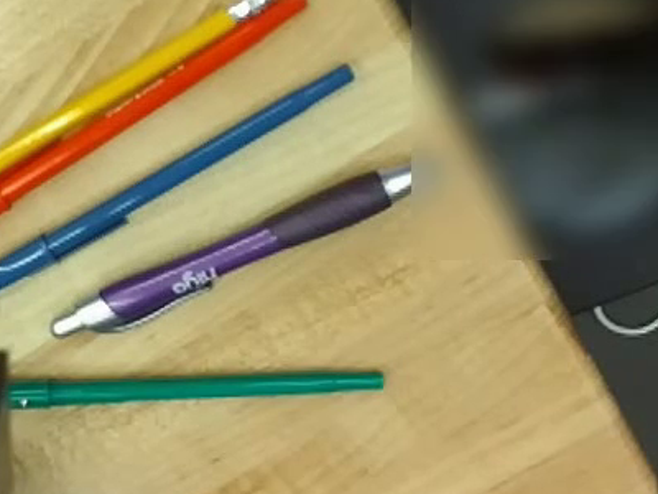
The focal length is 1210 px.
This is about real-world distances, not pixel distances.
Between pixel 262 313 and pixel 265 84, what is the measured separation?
0.256ft

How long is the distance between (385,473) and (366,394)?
1.26 inches

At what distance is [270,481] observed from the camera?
0.431 meters

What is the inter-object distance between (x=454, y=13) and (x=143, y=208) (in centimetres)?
51.0

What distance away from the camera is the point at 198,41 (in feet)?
1.228

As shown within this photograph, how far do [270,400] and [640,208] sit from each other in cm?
57.4

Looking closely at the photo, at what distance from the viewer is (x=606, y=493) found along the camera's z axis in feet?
1.490

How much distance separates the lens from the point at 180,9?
14.80 inches

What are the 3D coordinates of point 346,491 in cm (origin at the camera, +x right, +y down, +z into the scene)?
(0.5, 8.7, 43.7)

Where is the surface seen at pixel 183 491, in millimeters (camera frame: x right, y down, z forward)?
(-52, 87, 426)

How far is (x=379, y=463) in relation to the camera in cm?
43.6

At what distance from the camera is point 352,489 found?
43.7 cm

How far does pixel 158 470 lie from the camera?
1.384 ft

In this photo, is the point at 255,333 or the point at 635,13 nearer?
the point at 255,333

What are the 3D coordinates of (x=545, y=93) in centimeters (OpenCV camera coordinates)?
(14.9, -10.9, 89.5)

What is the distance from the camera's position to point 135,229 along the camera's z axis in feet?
1.292

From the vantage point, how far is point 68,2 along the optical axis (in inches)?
14.52

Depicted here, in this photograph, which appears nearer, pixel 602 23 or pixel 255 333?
pixel 255 333

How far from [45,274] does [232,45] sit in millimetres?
97

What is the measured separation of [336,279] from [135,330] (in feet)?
0.229
